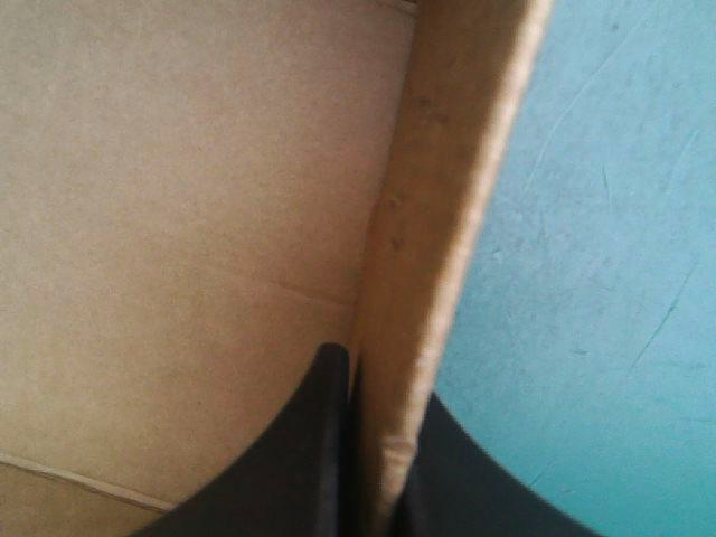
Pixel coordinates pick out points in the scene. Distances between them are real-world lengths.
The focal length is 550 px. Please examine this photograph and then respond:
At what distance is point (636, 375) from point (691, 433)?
0.104 feet

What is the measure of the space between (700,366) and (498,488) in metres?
0.165

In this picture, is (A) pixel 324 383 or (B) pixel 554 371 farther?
(B) pixel 554 371

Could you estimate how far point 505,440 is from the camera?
20.0 centimetres

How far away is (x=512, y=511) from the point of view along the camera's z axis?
64 millimetres

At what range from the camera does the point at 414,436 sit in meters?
0.081

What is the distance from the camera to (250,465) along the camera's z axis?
7.5 cm

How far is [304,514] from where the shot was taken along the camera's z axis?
0.205 feet

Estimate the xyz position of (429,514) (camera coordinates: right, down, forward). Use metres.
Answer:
(0.008, 0.031, 0.063)

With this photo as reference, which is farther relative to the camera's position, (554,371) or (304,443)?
(554,371)

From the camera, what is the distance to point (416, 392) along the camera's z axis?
80mm

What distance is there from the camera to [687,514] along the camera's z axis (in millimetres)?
207

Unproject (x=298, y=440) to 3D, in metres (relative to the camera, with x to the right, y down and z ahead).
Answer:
(-0.009, 0.029, 0.082)

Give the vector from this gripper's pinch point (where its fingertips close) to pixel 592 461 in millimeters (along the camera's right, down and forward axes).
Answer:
(84, 47, 80)

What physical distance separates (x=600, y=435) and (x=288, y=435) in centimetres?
15.9

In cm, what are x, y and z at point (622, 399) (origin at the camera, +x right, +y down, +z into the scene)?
(9.5, 5.6, 20.0)

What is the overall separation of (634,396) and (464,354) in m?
0.063

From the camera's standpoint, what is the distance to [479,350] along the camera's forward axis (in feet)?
0.643

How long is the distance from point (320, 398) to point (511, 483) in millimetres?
35

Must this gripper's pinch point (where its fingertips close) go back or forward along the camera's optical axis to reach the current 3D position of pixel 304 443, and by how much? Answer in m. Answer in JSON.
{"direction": "back", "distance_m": 0.041}

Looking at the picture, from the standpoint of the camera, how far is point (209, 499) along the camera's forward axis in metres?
0.066

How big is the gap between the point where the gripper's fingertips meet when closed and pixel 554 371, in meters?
0.103
